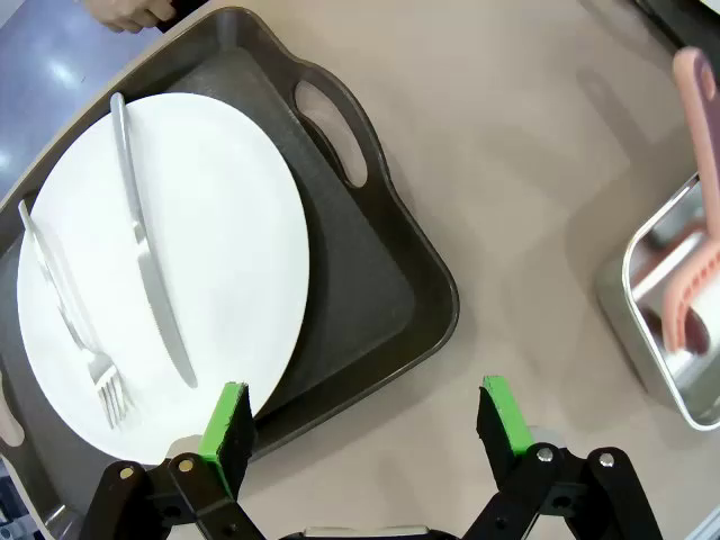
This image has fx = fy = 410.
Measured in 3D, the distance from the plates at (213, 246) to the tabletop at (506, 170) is 189mm.
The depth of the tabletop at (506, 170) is 240mm.
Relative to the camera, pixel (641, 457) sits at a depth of 208mm.
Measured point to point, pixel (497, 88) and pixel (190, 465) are 272mm apart.
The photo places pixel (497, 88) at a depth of 247mm.
